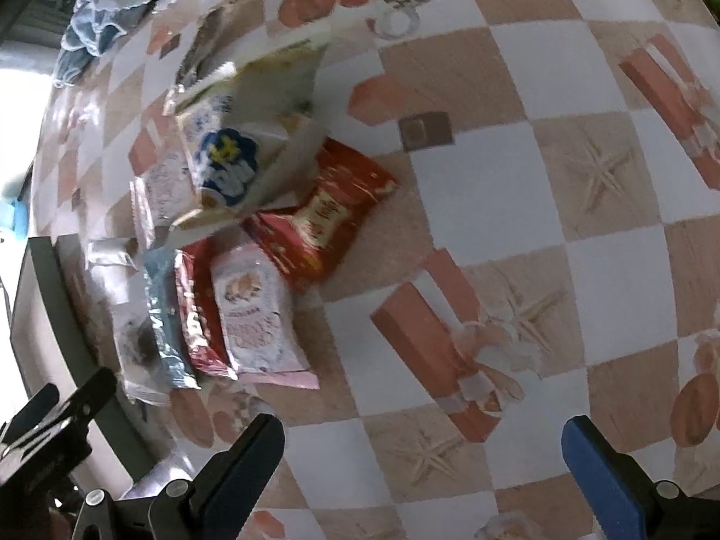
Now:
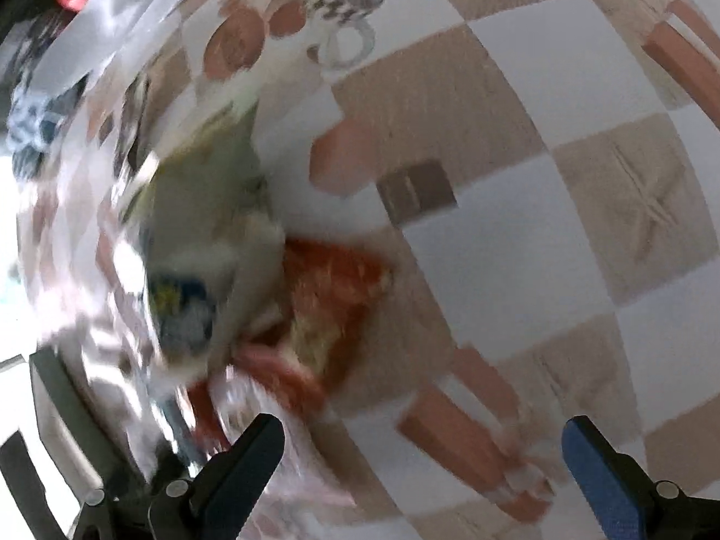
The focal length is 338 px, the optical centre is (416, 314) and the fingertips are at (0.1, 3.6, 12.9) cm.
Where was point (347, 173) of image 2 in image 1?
[377, 110]
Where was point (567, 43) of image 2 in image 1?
[559, 51]
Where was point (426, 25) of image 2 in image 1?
[459, 22]
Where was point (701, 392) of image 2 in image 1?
[642, 341]
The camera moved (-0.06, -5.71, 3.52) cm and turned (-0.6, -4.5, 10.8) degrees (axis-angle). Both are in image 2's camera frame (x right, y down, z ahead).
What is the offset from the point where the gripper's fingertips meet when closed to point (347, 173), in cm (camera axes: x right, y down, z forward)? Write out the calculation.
In image 1: (377, 110)
Lens distortion: too large to triangulate
Depth ≈ 15.2 cm
Right of the camera ≈ -3.4 cm
Down from the camera ≈ -6.9 cm
Offset = (right, down, depth) - fingertips = (-3.4, -6.9, 15.2) - (0.1, 3.6, 12.9) = (-3.5, -10.5, 2.3) cm
Between the fingers? no
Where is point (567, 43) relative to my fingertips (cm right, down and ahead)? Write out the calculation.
In image 1: (559, 51)
Lens distortion: too large to triangulate
Depth ≈ 11.0 cm
Right of the camera ≈ 7.2 cm
Down from the camera ≈ -13.0 cm
Offset = (right, down, depth) - fingertips = (7.2, -13.0, 11.0) - (0.1, 3.6, 12.9) = (7.1, -16.6, -1.9) cm
Between the fingers? no
